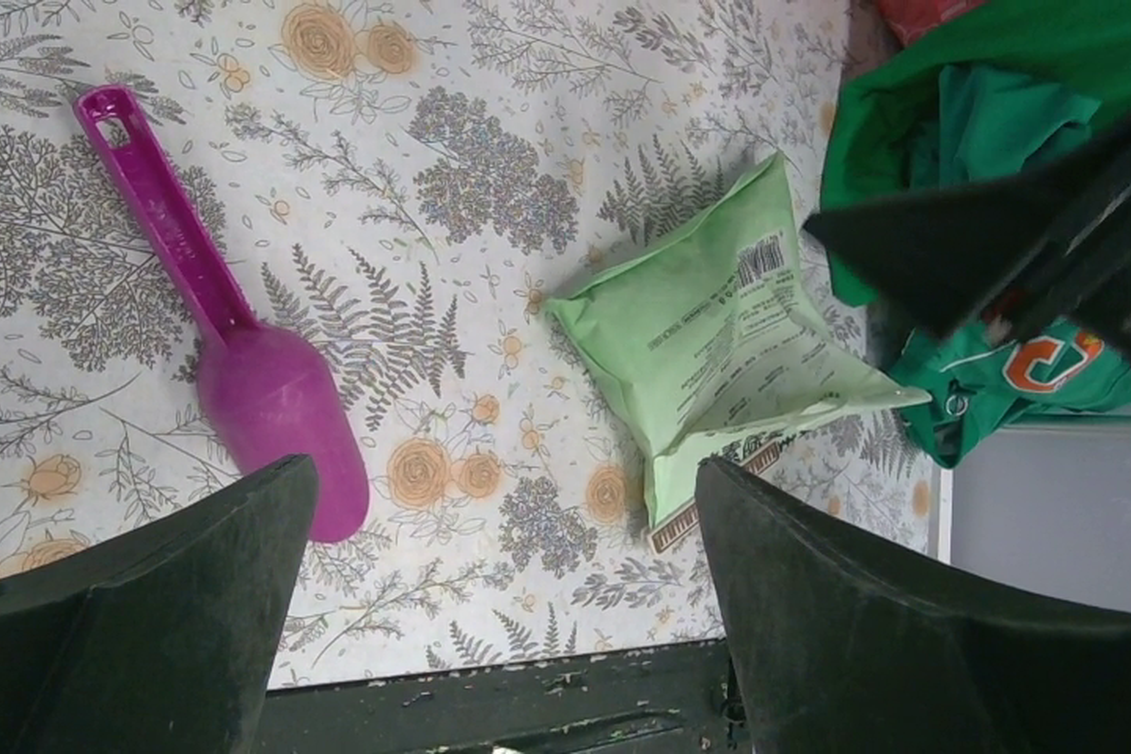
Operator: Based on this photo, what's the distance between the light green bag at [720, 365] and the scoop handle at [137, 164] (m)? A rough figure will do. Number only.
Robot: 0.37
Operator: Determine whether the scoop handle is narrower than 0.01 m.
Robot: no
Operator: I need to know which of the purple scoop and the light green bag is farther from the camera.
Robot: light green bag
